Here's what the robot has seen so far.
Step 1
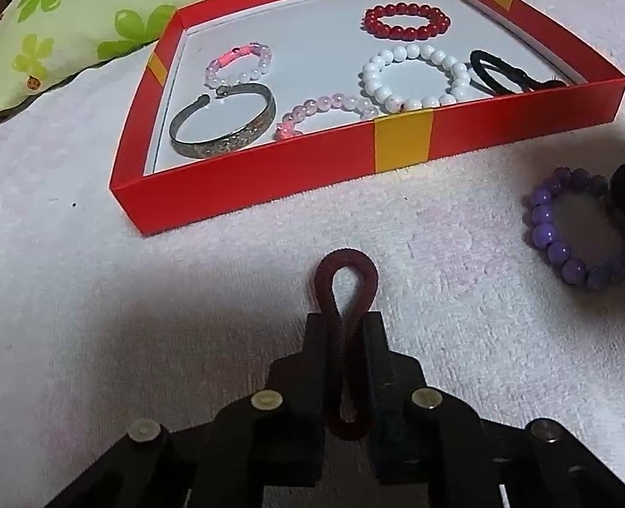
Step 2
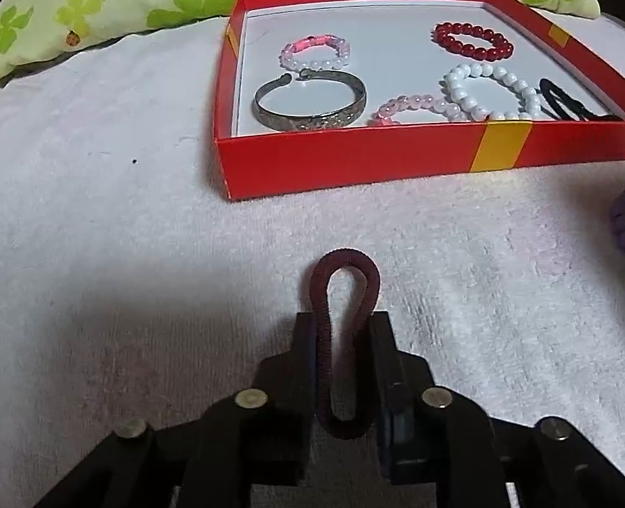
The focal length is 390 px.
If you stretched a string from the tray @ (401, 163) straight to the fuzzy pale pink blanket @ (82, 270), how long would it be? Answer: 5.8 inches
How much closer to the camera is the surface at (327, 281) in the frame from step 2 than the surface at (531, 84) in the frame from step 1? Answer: 1.7 inches
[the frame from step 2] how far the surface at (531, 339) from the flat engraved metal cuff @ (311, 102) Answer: 6.5 inches
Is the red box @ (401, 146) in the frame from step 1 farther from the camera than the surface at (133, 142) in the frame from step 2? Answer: no
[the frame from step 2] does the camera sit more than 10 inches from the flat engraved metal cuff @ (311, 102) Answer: no
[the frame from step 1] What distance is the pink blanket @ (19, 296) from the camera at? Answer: 6.6 inches
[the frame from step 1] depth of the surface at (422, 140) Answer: 6.1 inches
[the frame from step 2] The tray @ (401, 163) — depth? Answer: 6.4 inches
